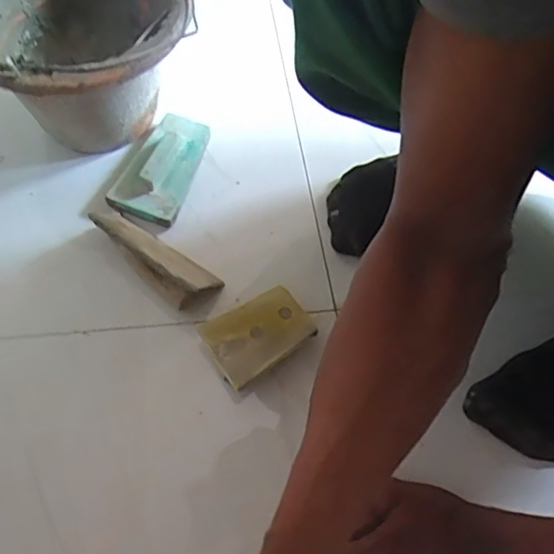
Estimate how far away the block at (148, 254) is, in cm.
55.4
